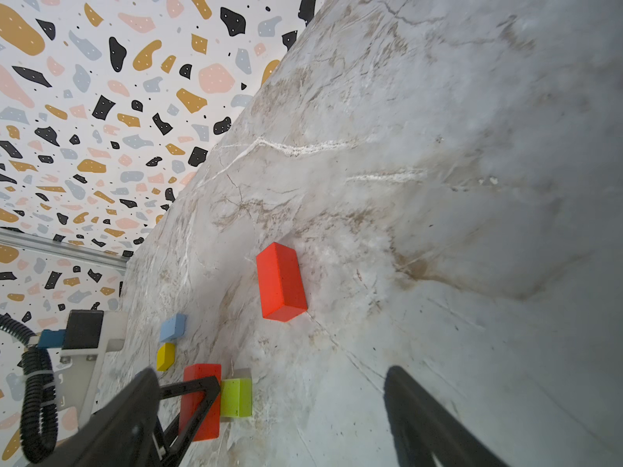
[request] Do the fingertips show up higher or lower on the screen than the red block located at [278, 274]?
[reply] Lower
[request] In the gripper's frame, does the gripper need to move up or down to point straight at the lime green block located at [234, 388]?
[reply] Down
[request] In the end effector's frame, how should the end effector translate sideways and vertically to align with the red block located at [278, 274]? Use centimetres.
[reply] Right 0.8 centimetres and down 4.7 centimetres
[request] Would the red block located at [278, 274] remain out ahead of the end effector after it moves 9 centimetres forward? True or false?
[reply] True
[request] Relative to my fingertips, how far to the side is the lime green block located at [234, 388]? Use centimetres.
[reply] Left 3.4 centimetres
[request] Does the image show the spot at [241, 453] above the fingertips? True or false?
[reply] False
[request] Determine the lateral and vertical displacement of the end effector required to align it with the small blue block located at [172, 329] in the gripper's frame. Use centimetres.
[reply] Left 15.1 centimetres and down 22.2 centimetres
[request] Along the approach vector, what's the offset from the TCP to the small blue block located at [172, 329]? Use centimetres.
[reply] 23.8 centimetres
